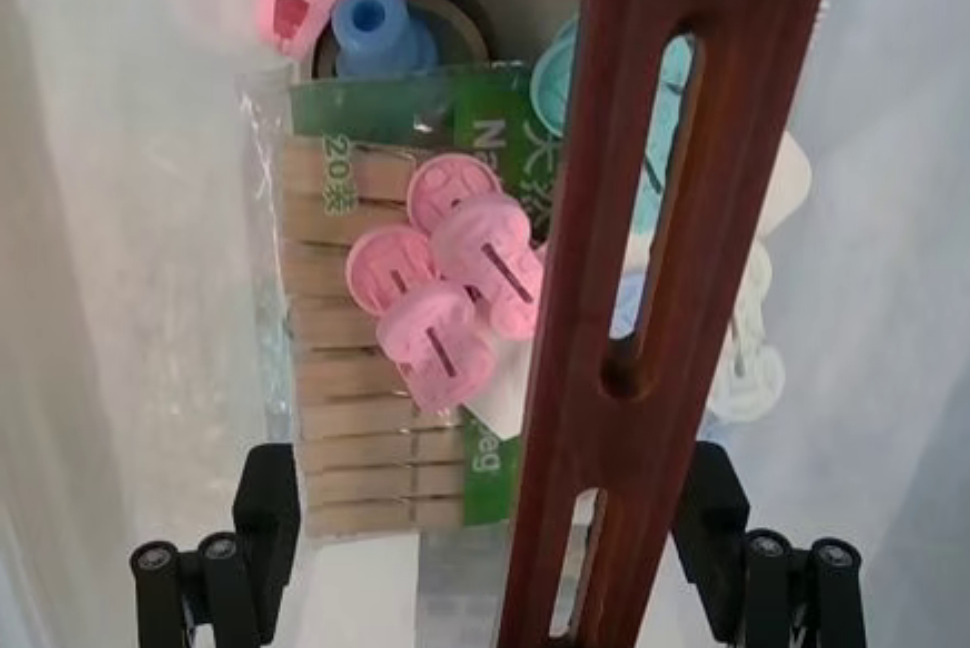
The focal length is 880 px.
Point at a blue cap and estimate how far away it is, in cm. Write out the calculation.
Position in the image: (381, 41)
Edge pixels: (335, 33), (423, 24)
Span in pixels = √((423 − 335)² + (33 − 24)²) = 88 px
Physical span ≈ 2.3 cm
Depth = focal length × physical span / span in pixels = 880 × 2.3 / 88 = 23.0 cm
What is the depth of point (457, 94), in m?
0.23
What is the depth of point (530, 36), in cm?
23.1
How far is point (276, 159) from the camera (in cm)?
24.1
